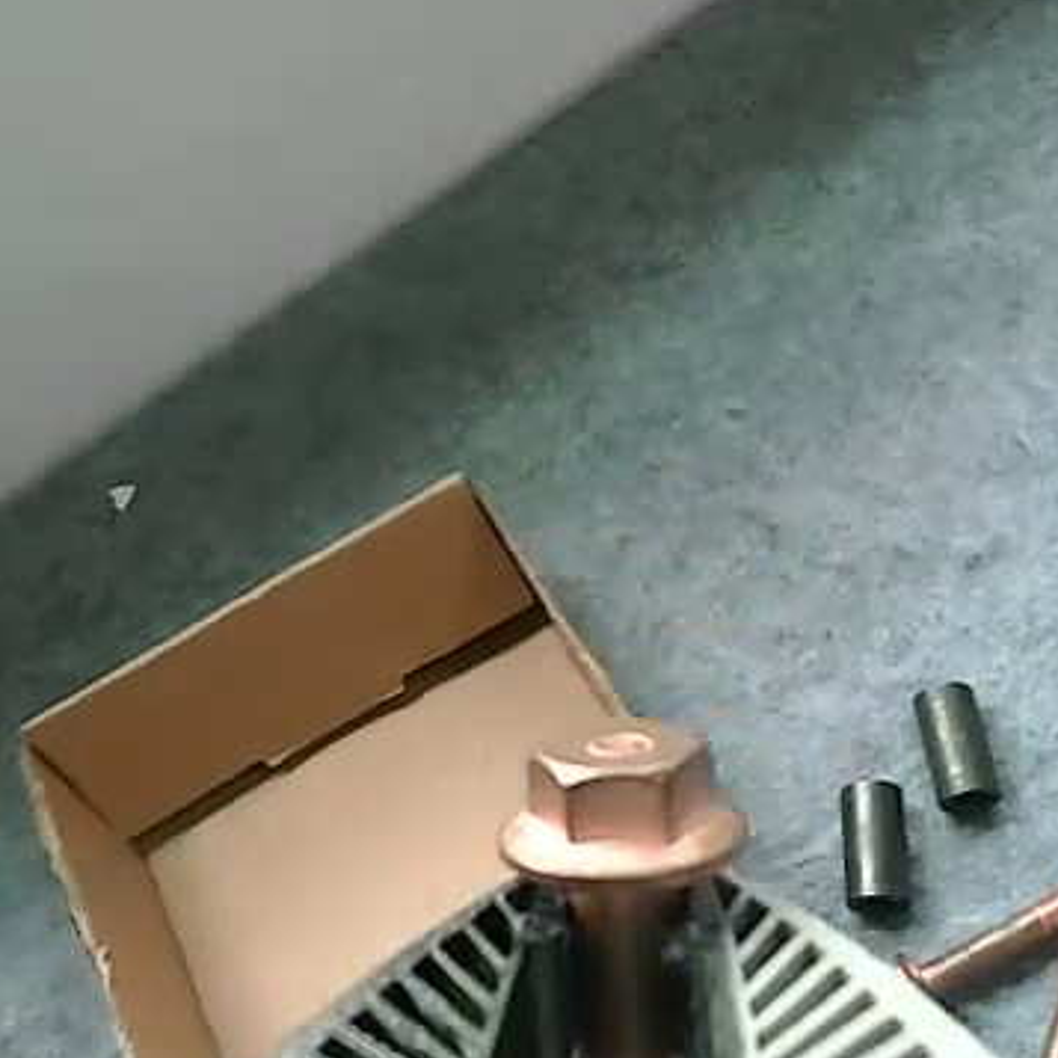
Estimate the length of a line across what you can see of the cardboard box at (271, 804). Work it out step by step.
Physical size ≈ 16.9 cm
Edges: (84, 940), (550, 603)
Size in pixels = √((550 - 84)² + (940 - 603)²) = 575 px
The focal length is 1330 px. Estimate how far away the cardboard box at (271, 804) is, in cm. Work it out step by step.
Distance from the camera = focal length × physical size / size in pixels = 1330 × 16.9 / 575 = 39.1 cm
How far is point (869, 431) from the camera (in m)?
0.443
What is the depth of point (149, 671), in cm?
38.6
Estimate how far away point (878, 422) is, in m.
0.444
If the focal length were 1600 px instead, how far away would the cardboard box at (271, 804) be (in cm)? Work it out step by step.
Distance from the camera = focal length × physical size / size in pixels = 1600 × 16.9 / 575 = 47.0 cm
